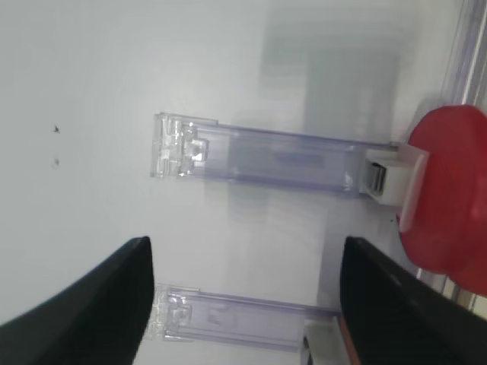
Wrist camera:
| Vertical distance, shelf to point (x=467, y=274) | 0.073 m |
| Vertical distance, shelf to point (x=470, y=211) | 0.080 m |
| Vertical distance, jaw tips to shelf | 0.114 m |
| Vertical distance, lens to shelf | 0.225 m |
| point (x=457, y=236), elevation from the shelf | 0.078 m |
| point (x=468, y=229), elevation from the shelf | 0.080 m |
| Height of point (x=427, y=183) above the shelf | 0.049 m |
